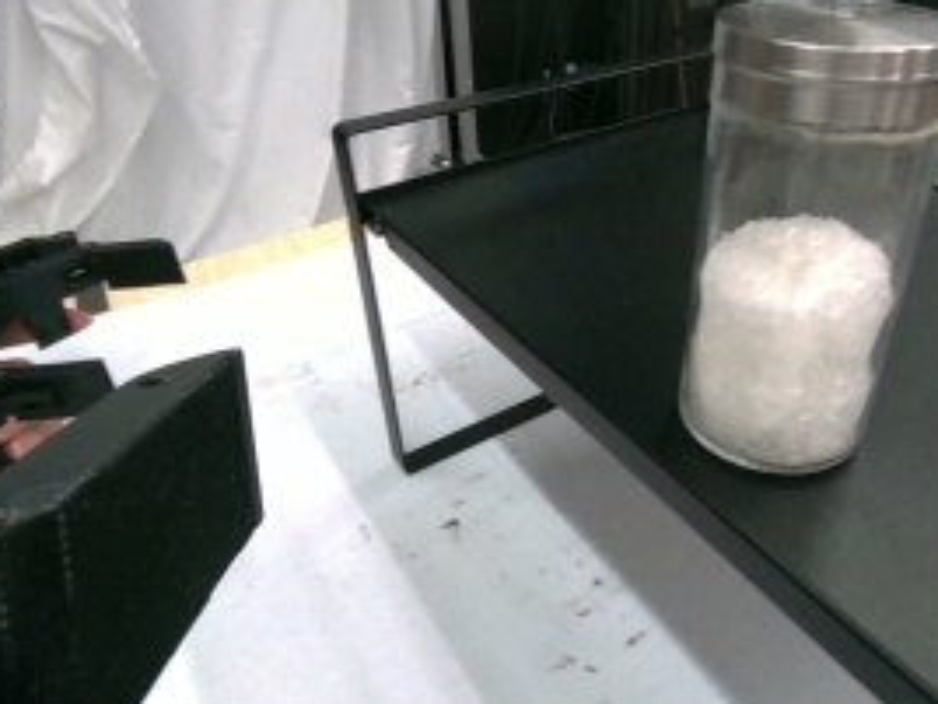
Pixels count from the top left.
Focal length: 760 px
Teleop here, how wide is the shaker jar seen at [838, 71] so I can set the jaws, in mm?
About 43 millimeters.
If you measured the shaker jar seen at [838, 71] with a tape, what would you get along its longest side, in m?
My estimate is 0.104 meters.
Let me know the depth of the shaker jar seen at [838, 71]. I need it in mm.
The depth is 132 millimeters.
